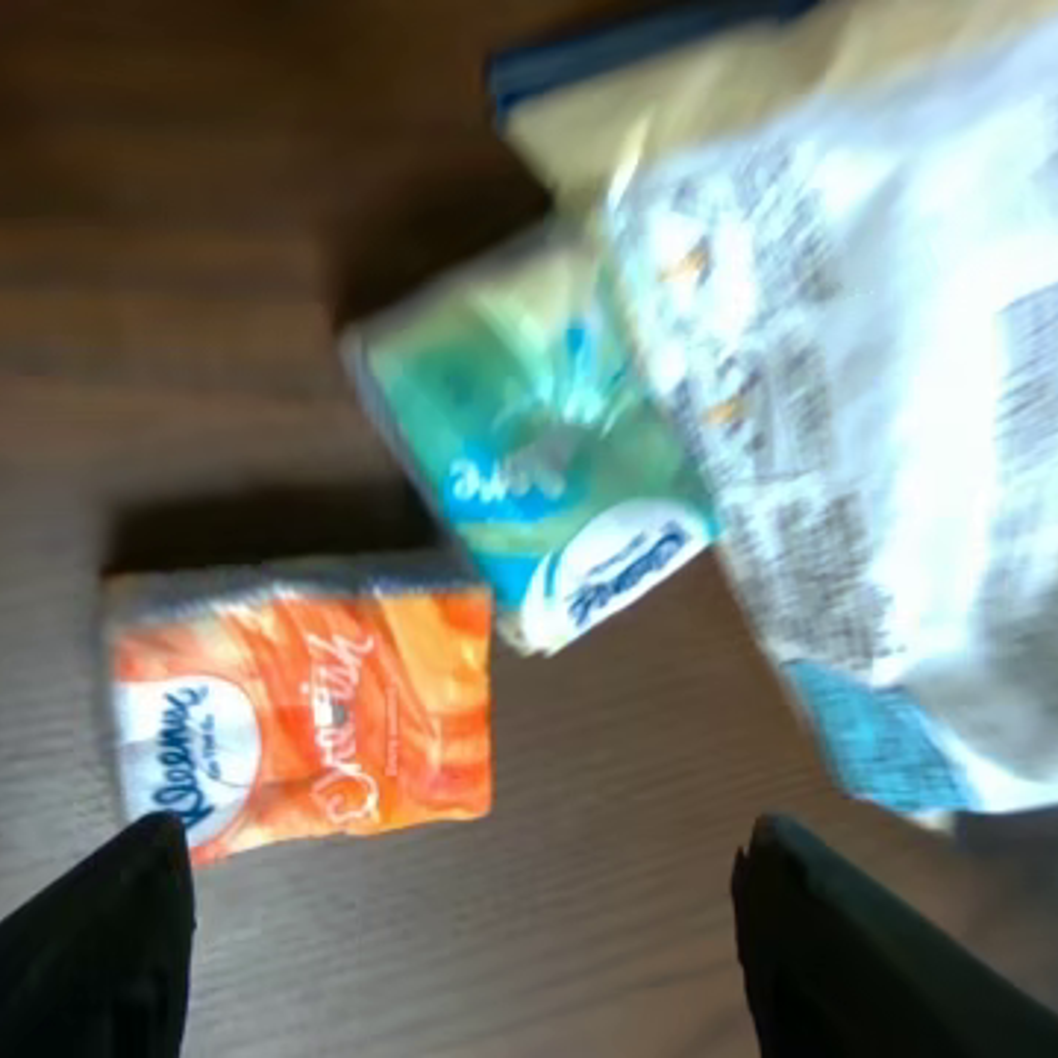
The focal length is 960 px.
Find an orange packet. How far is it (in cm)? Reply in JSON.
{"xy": [295, 665], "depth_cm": 17.5}
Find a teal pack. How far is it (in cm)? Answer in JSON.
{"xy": [530, 439], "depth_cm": 17.6}
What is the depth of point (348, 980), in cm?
23.0
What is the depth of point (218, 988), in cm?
21.8
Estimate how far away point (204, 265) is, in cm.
18.1
